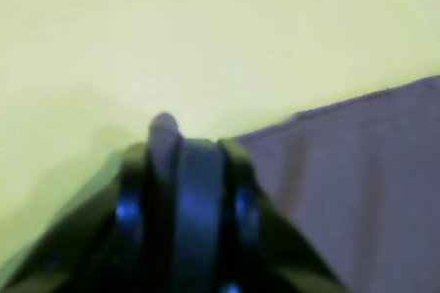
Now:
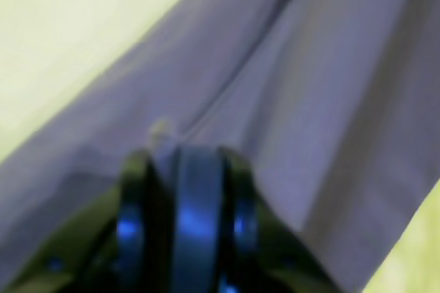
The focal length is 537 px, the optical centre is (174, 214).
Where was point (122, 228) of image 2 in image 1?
on the gripper
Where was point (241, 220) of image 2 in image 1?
on the gripper
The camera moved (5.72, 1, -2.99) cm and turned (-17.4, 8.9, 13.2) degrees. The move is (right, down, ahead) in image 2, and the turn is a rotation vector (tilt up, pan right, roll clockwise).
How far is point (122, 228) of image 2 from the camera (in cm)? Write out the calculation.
In image 1: it moves with the camera, so can't triangulate
Estimated depth ≈ 9.3 cm
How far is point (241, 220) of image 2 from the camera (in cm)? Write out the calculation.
In image 1: it moves with the camera, so can't triangulate
Estimated depth ≈ 9.5 cm
